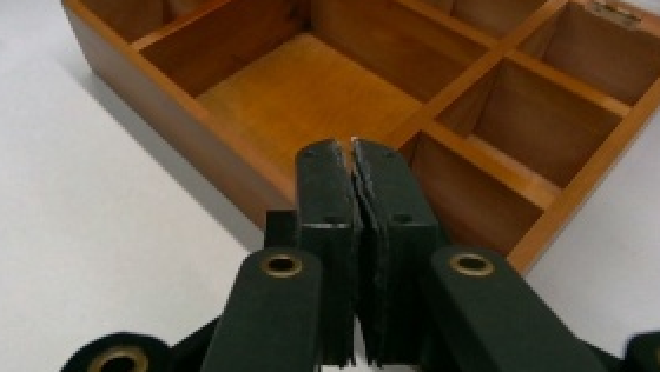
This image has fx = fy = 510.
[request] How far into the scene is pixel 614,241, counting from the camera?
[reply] 241 mm
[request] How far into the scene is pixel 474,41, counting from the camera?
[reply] 244 mm
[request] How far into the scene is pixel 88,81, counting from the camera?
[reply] 299 mm
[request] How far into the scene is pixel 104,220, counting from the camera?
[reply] 241 mm
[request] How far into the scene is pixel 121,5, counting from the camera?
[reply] 286 mm
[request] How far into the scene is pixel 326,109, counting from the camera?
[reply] 283 mm
